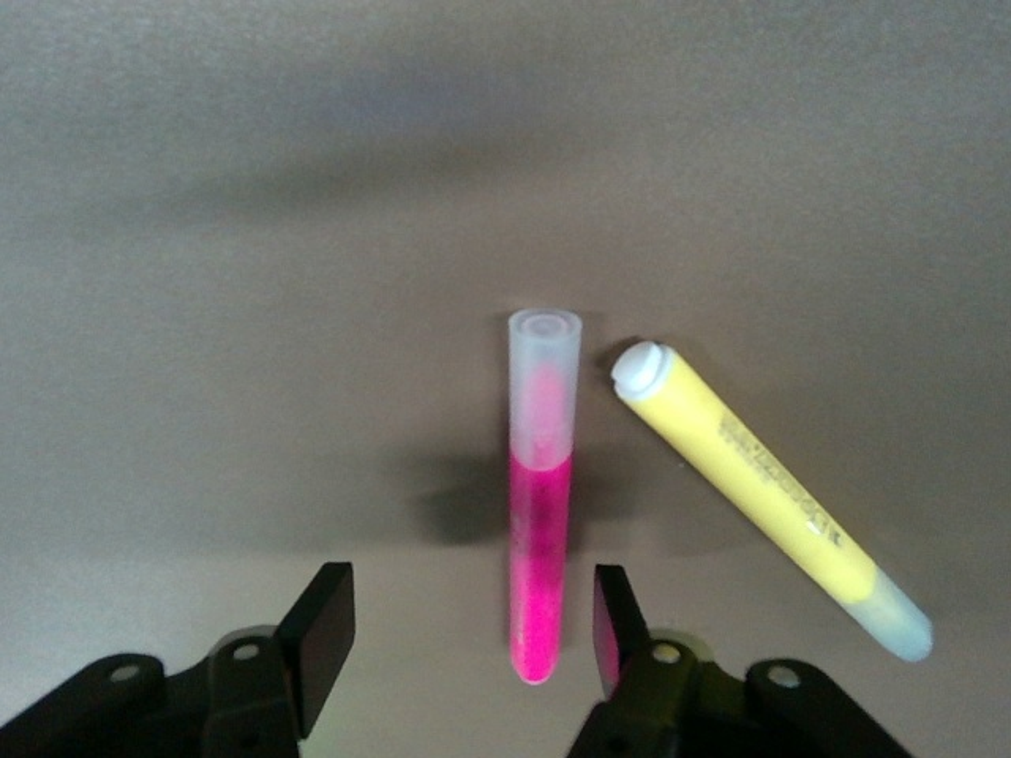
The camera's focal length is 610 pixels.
> A point one quarter of the way from the yellow marker at (770, 498) toward the pink marker at (537, 539) lies on which side of the yellow marker at (770, 498), right or left?
left
> Sweeping across the image from its right edge, which of the yellow marker at (770, 498) or the pink marker at (537, 539) would the gripper draw level with first?
the yellow marker
